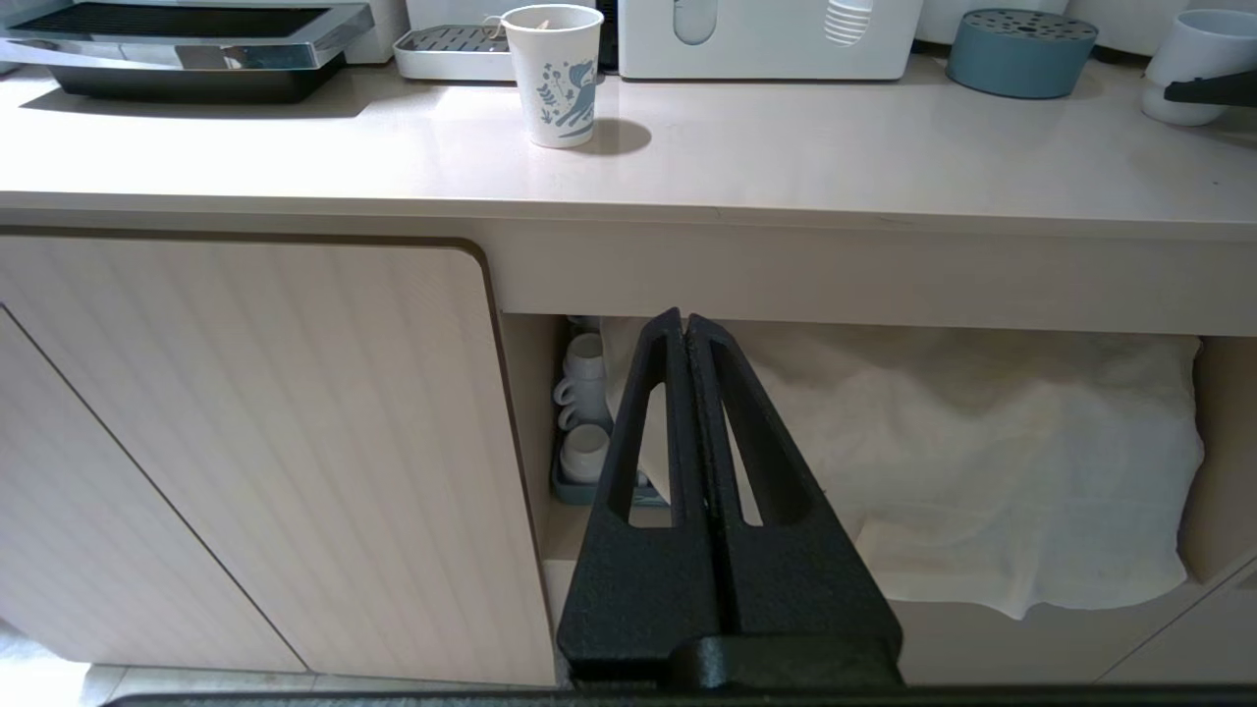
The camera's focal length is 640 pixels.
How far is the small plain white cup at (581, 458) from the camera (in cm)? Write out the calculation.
Real size ~ 7.7 cm
Endpoints: (576, 482), (590, 424)
Apparent size = sqrt((590 - 576)**2 + (482 - 424)**2) = 60 px
Depth = focal length * real size / apparent size = 640 * 7.7 / 60 = 82.1 cm
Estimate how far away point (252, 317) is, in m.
0.51
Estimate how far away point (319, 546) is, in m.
0.75
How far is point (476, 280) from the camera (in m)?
0.48
